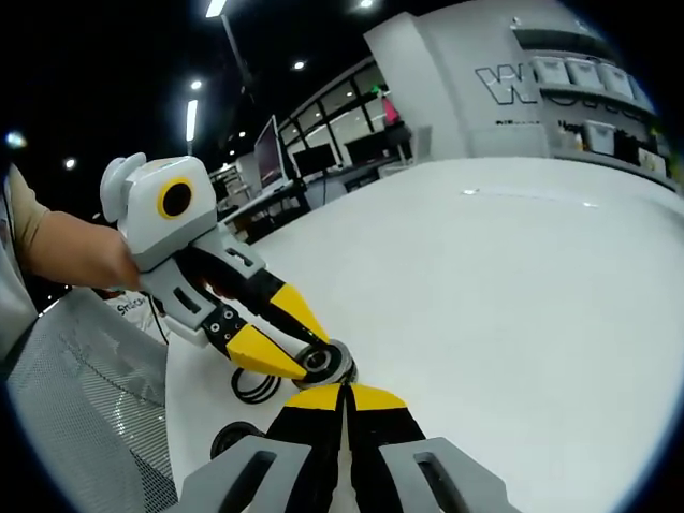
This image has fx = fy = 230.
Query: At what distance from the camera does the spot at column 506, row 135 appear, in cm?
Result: Close to 75.3 centimetres.
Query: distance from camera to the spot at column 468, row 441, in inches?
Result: Close to 2.7 inches.
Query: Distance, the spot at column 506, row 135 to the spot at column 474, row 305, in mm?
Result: It comes to 1100 millimetres.
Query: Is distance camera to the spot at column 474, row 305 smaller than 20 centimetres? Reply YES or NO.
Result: YES.
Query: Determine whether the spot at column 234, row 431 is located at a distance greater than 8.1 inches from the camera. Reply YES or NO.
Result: NO.
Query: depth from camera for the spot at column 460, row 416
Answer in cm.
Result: Approximately 8.2 centimetres.
